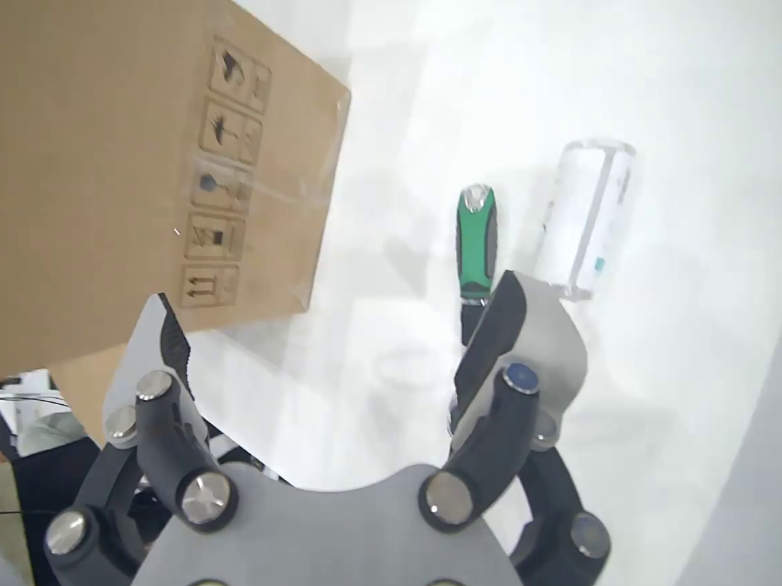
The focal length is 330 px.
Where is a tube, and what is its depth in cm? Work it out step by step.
Location: (586, 217)
Edges: (563, 293), (603, 139)
Size in pixels = sqrt((603 - 563)^2 + (293 - 139)^2) = 159 px
Physical size: about 10.1 cm
Depth = focal length * physical size / size in pixels = 330 * 10.1 / 159 = 21.0 cm
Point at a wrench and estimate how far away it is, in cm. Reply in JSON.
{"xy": [475, 242], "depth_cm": 24.7}
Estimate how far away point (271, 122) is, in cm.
27.1
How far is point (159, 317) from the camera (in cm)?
9.7
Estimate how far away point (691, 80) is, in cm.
18.7
